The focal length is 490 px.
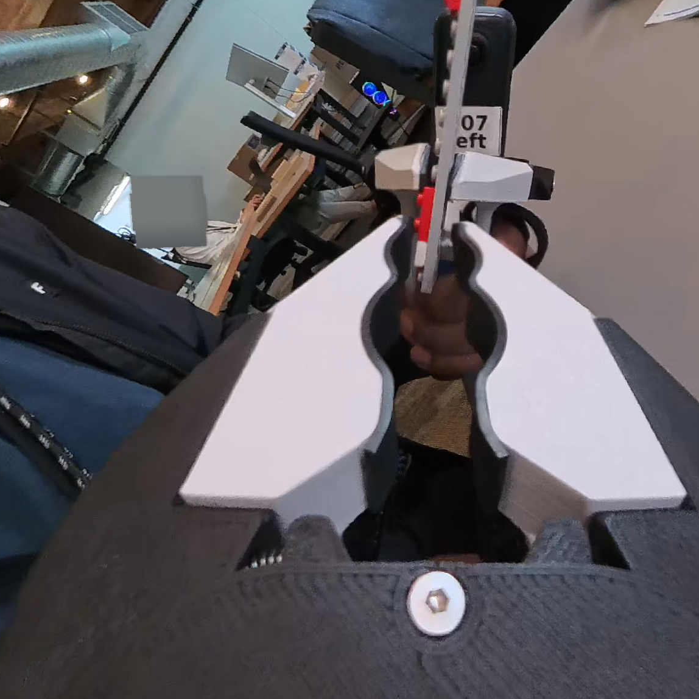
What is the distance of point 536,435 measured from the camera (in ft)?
0.236

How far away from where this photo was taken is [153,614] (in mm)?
63

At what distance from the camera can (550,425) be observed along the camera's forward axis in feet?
0.239

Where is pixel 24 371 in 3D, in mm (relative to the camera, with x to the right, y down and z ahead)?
(-155, 5, 286)

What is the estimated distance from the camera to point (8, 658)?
0.063m

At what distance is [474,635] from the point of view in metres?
0.052

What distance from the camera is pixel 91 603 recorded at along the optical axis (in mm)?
65

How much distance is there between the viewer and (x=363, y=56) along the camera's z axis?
0.870 meters

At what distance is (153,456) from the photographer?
78 mm

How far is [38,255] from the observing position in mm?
362

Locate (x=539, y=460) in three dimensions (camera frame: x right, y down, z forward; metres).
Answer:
(0.028, 0.015, 0.069)
